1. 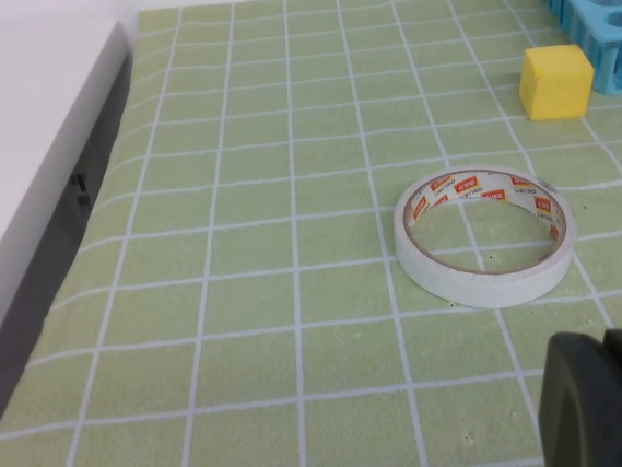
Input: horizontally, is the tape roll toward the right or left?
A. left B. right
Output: B
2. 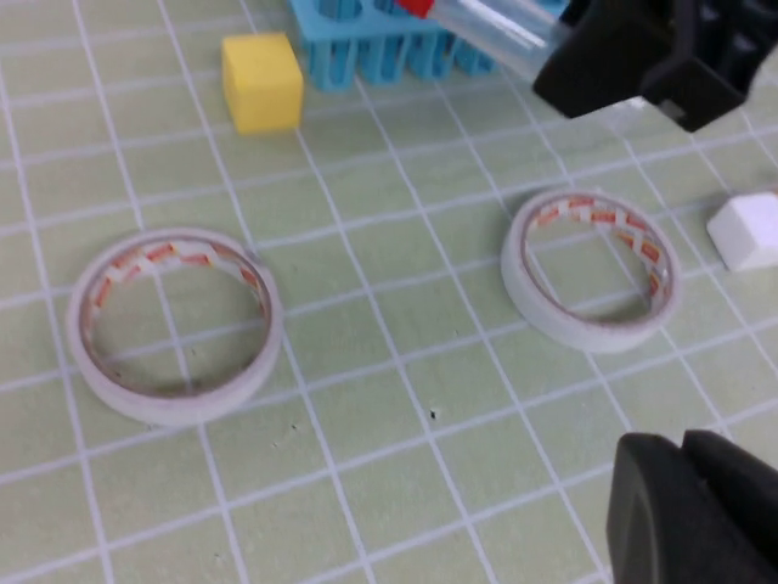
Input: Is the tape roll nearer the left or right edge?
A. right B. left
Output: B
